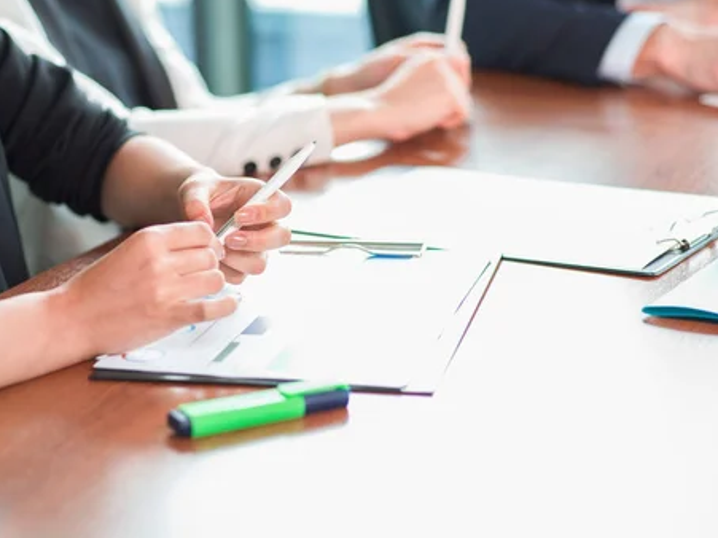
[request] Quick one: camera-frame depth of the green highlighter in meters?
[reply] 1.25 meters from the camera.
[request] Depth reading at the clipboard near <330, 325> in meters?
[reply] The depth is 1.39 meters.
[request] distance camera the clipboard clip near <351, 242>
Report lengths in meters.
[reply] That's 1.56 meters.
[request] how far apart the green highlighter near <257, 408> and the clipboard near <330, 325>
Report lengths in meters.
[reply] About 0.15 meters.
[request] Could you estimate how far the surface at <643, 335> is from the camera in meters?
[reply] Roughly 1.37 meters.
